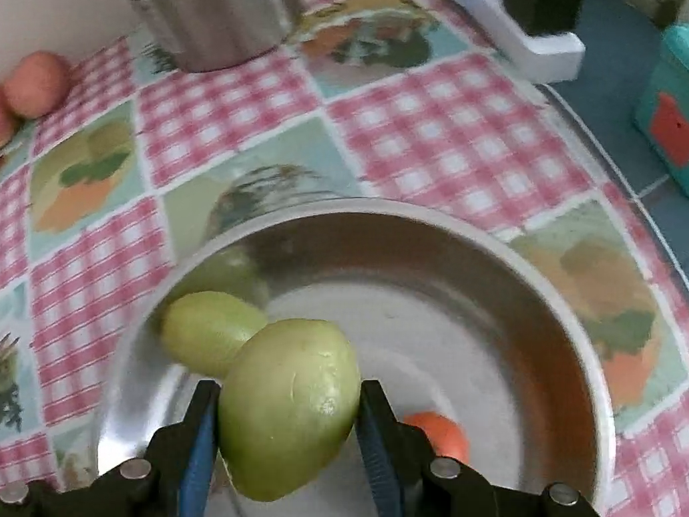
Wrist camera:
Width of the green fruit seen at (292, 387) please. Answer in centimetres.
3.7 cm.
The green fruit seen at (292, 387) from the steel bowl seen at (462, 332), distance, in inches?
4.4 in.
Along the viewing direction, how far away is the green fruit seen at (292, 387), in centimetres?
10.1 cm.
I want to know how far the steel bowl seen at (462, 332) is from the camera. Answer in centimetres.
17.8 cm.
